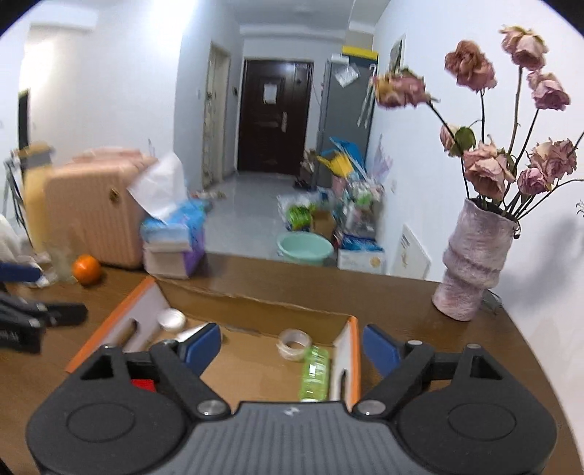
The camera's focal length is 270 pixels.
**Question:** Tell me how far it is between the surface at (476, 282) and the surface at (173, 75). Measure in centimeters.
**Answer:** Roughly 284.7 centimeters.

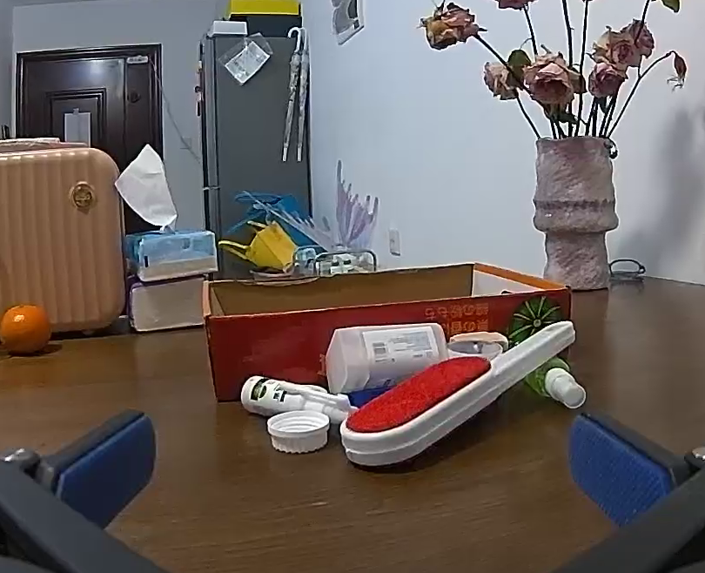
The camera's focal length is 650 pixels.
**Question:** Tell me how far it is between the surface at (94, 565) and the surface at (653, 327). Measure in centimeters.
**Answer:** Roughly 72.6 centimeters.

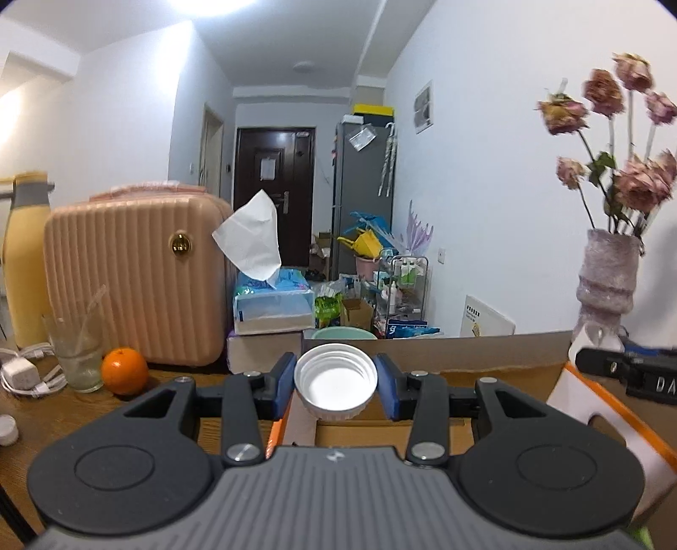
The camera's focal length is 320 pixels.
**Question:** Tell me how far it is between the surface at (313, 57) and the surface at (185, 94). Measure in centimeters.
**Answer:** Roughly 156.0 centimeters.

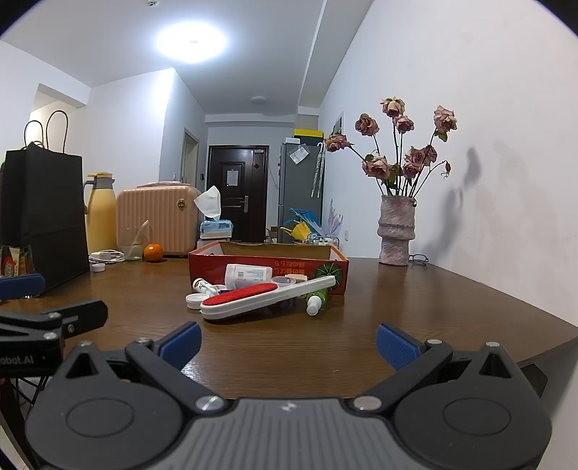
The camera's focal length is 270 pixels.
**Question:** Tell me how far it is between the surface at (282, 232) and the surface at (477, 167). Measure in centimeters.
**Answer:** Roughly 286.7 centimeters.

